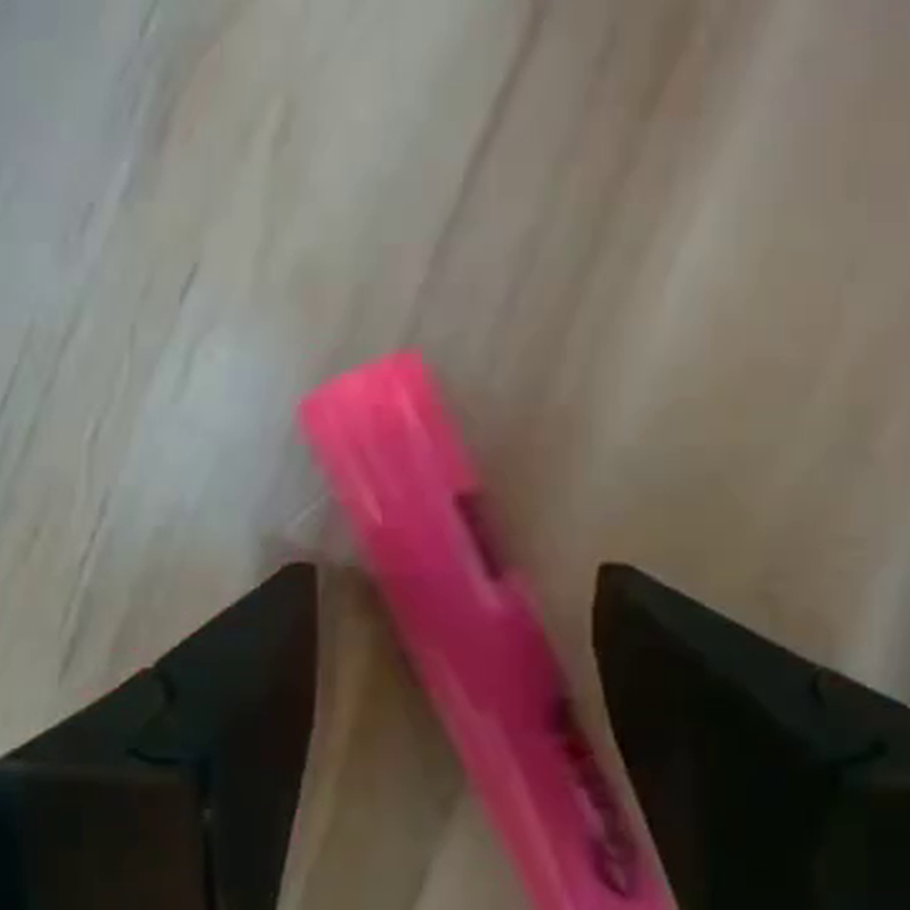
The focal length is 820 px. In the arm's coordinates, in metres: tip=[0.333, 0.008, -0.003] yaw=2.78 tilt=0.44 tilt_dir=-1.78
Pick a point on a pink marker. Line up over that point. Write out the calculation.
Pink marker: pixel (473, 620)
Going straight down, the gripper lands at: (462, 606)
Offset right in the image ≈ 0.002 m
Offset up in the image ≈ -0.002 m
Image right, in the arm's axes = (cos(yaw), sin(yaw)) = (cos(2.78), sin(2.78)) = (-0.935, 0.354)
Image up, in the arm's axes = (-sin(yaw), cos(yaw)) = (-0.354, -0.935)
Move = offset right × image right + offset up × image up = 0.002 × (-0.935, 0.354) + (-0.002) × (-0.354, -0.935) = (-0.001, 0.003) m
Target = tip + move = (0.333, 0.008) + (-0.001, 0.003) = (0.332, 0.011) m
Length of the move = √((-0.001)² + 0.003²) = 0.003 m
Lined up already (within 0.02 m)? 0.003 < 0.02, so yes
